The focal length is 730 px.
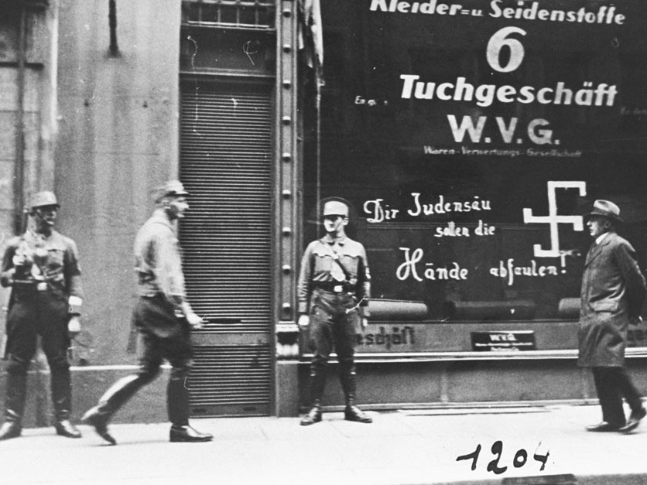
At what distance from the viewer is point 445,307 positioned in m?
8.66

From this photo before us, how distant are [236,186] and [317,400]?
252 cm

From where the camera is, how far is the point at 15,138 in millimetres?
7494

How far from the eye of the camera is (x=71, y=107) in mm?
7632

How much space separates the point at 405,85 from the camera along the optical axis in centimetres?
879

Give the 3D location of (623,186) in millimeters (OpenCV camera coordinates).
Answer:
(3714, -690, 9090)

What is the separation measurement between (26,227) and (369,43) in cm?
438

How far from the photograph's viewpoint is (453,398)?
333 inches

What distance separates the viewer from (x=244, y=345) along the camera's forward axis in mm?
8122

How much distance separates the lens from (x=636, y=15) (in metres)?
9.24

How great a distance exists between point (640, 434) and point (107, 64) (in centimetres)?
656

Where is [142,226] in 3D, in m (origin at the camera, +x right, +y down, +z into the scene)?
(-1.89, -0.17, 7.65)

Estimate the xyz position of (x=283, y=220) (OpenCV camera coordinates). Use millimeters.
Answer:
(-440, -248, 8092)

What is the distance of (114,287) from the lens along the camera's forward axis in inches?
300

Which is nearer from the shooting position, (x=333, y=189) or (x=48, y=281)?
(x=48, y=281)

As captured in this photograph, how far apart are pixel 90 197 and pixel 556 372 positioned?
566cm

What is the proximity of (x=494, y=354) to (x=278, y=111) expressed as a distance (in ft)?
12.3

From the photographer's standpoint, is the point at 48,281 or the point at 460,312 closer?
the point at 48,281

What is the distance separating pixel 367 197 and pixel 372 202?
84 millimetres

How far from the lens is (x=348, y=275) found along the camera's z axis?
7.73 metres
